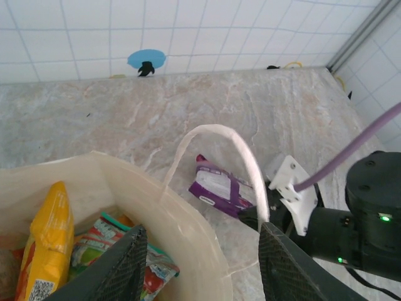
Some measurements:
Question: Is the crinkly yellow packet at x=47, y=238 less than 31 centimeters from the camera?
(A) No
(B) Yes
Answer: B

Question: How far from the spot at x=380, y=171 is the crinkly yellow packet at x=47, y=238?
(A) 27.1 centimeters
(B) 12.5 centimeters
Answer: A

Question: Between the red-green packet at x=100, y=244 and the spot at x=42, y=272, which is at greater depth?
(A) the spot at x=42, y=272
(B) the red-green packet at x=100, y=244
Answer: B

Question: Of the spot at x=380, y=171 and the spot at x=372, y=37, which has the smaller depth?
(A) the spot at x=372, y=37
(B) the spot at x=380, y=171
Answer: B

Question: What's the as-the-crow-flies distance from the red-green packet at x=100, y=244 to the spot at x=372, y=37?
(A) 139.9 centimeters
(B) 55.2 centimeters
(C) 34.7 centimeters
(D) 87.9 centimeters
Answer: D

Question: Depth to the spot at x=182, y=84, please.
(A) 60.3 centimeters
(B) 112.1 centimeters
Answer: A

